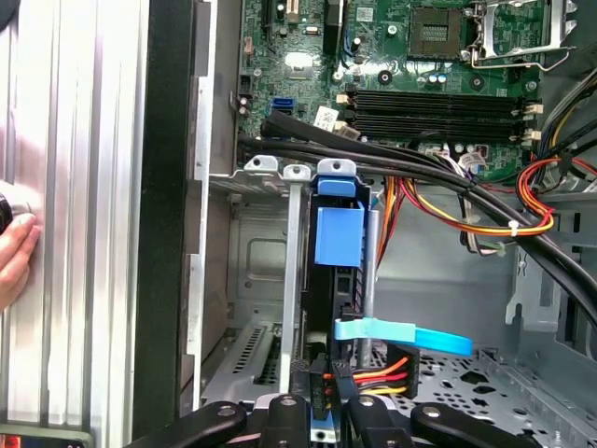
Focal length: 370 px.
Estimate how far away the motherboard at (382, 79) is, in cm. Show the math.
Real span ≈ 24.5 cm
Opposite edges: (240, 64), (536, 96)
Span in the image = √((536 - 240)² + (96 - 64)²) = 298 px
Depth = focal length · real span / span in the image = 370 · 24.5 / 298 = 30.4 cm
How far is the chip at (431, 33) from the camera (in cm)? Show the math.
Real span ≈ 4.1 cm
Opposite edges: (410, 32), (460, 35)
Span in the image = √((460 - 410)² + (35 - 32)²) = 50 px
Depth = focal length · real span / span in the image = 370 · 4.1 / 50 = 30.3 cm
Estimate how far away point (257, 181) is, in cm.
20.6
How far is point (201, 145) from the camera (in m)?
0.159
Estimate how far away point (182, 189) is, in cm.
15.3
